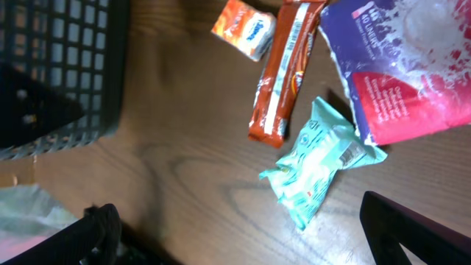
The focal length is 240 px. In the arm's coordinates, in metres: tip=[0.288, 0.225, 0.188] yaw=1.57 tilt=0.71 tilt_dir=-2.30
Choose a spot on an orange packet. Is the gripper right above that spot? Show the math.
Orange packet: at (244, 26)
Spot straight below the gripper: (322, 172)
Error right in the picture ≈ -0.090 m
Error up in the picture ≈ 0.163 m
Picture right, in the arm's axes = (cos(yaw), sin(yaw)) = (cos(1.57), sin(1.57)) = (0.001, 1.000)
Picture up, in the arm's axes = (-sin(yaw), cos(yaw)) = (-1.000, 0.001)
Move = error right × picture right + error up × picture up = -0.090 × (0.001, 1.000) + 0.163 × (-1.000, 0.001) = (-0.163, -0.090) m
Goal = tip + move = (0.288, 0.225) + (-0.163, -0.090) = (0.125, 0.135) m
Length of the move = √((-0.163)² + (-0.090)²) = 0.186 m
Lined up (within 0.02 m)? 0.186 ≥ 0.02, so no
